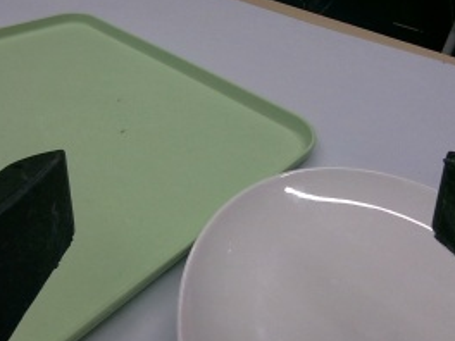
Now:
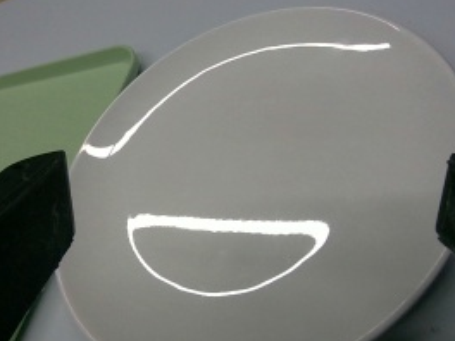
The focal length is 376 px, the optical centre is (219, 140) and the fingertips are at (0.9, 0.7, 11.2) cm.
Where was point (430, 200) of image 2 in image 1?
out of view
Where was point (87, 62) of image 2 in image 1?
[262, 107]
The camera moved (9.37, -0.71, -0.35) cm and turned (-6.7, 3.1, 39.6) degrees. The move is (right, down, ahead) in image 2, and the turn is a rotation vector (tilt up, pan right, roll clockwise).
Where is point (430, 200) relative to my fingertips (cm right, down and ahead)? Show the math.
Match in image 1: out of view, so can't triangulate
Depth ≈ 13.8 cm
Right of the camera = (x - centre x) · depth / focal length = (430 - 219) · 13.8 / 376 = 7.7 cm
Down from the camera = (y - centre y) · depth / focal length = (200 - 140) · 13.8 / 376 = 2.2 cm
From the fingertips = (right, down, depth) - fingertips = (7.7, 2.2, 13.8) - (0.9, 0.7, 11.2) = (6.8, 1.5, 2.6) cm
Between the fingers? no
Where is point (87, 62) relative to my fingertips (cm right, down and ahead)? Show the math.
Match in image 1: (262, 107)
Lens distortion: small
Without the rotation = (262, 107) rotated by (6.7, -3.1, -39.6) degrees = (198, 52)
Shift in x = 198 - 87 = 111 px
Pixels from centre = 198 - 219 = -21 px
Depth = (focal length · move right - pixels from centre · move ahead) / shift = (376 · 9.37 - (-21) · (-0.35)) / 111 = (3523.12 - 7.35) / 111 = 3515.77 / 111 = 31.7 cm
Right of the camera = (x - centre x) · depth / focal length = (87 - 219) · 31.7 / 376 = -11.1 cm
Down from the camera = (y - centre y) · depth / focal length = (62 - 140) · 31.7 / 376 = -6.6 cm
From the fingertips = (right, down, depth) - fingertips = (-11.1, -6.6, 31.7) - (0.9, 0.7, 11.2) = (-12.0, -7.3, 20.5) cm
Between the fingers? no
